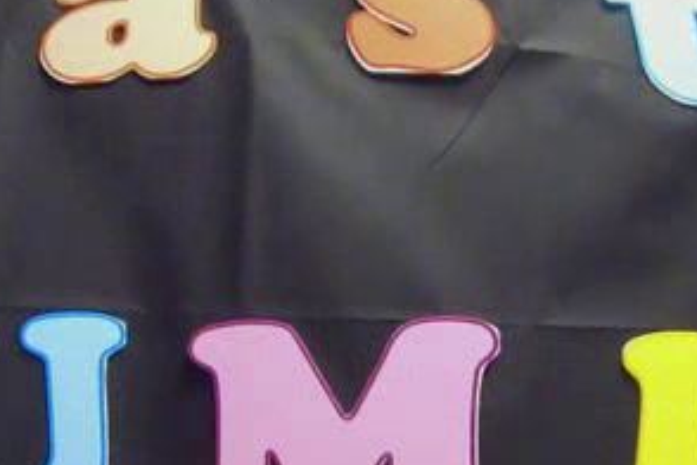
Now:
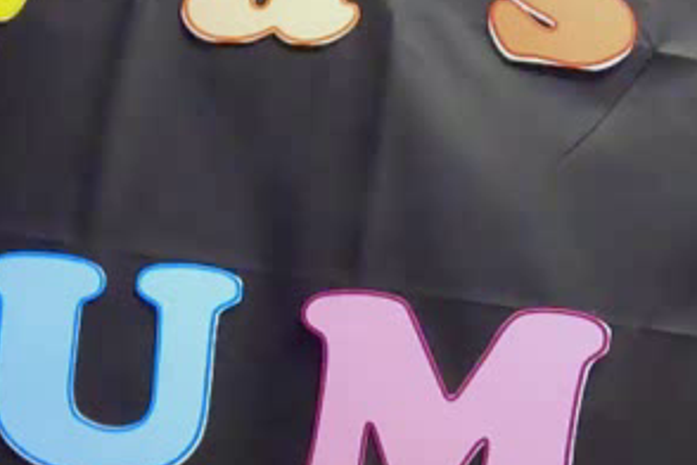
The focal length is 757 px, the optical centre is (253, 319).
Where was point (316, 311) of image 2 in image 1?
[203, 345]
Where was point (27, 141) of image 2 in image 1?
out of view
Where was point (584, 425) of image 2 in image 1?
[486, 428]
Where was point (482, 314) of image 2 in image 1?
[369, 330]
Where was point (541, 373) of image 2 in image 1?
[436, 381]
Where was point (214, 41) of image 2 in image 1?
[75, 83]
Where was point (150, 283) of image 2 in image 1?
[35, 335]
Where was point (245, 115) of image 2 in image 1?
[112, 154]
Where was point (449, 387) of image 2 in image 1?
[345, 406]
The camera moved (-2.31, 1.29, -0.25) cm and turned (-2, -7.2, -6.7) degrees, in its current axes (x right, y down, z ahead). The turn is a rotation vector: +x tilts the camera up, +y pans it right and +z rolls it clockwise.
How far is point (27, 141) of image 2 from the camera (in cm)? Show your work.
Match in image 1: out of view, so can't triangulate
Depth ≈ 92.0 cm
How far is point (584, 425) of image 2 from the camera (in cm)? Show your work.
Match in image 1: (486, 428)
Lens distortion: too large to triangulate
Depth ≈ 78.3 cm
